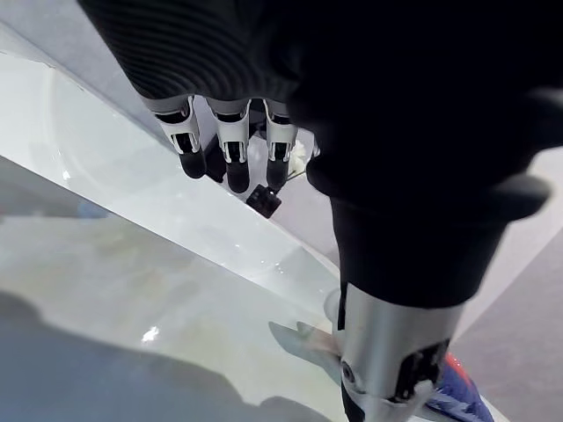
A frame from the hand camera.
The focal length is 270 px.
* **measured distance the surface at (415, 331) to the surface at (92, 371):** 15.5 cm
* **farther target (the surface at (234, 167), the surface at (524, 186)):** the surface at (234, 167)
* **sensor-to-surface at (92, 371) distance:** 13.4 cm
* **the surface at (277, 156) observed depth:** 17.7 cm
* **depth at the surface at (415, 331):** 6.2 cm
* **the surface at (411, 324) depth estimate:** 6.1 cm
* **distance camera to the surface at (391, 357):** 6.6 cm
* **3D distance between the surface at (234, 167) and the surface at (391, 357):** 16.9 cm
